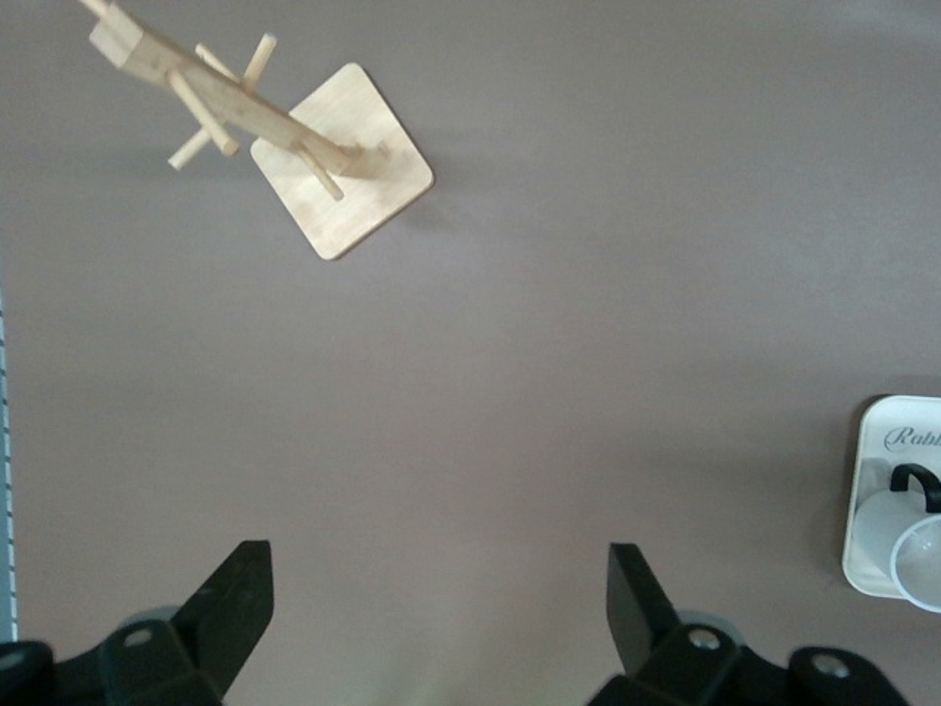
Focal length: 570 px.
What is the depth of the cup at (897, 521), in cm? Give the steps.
Real span ≈ 12.2 cm
Endpoints: (897, 466), (897, 589)
Span in pixels = 589 - 466 = 123 px
Depth = focal length × real span / span in pixels = 570 × 12.2 / 123 = 56.5 cm
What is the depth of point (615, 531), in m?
0.65
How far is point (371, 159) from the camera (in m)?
0.63
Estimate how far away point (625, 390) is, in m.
0.63
